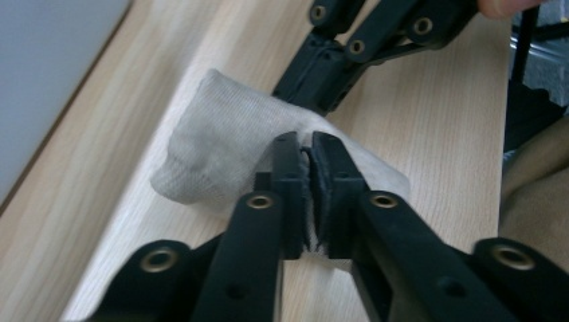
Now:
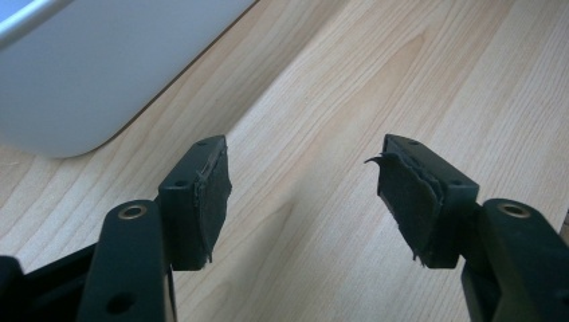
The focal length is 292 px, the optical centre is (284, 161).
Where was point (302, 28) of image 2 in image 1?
[87, 222]
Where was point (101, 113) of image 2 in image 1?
out of view
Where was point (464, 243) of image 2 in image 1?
on the gripper
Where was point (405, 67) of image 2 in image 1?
hidden
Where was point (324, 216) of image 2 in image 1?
out of view
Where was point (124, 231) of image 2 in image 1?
on the gripper
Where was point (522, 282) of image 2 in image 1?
on the gripper
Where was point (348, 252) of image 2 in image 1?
out of view
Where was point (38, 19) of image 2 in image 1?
out of view
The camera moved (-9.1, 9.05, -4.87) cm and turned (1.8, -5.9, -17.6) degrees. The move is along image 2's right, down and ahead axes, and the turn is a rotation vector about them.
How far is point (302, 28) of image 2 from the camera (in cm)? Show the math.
Same point in image 1: (87, 222)
Lens distortion: small
Corrected for the turn = (87, 222) rotated by (-1.8, 5.9, 17.6) degrees = (117, 173)
Shift in x = 117 - 302 = -185 px
Pixels from centre = 117 - 284 = -167 px
Depth = (focal length × move right - pixels from centre × move ahead) / shift = (292 × (-9.1) - (-167) × (-4.87)) / (-185) = (-2657.2 - 813.29) / (-185) = -3470.49 / (-185) = 18.8 cm
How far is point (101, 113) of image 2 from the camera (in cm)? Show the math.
Same point in image 1: out of view, so can't triangulate
Depth by eye ≈ 13.1 cm
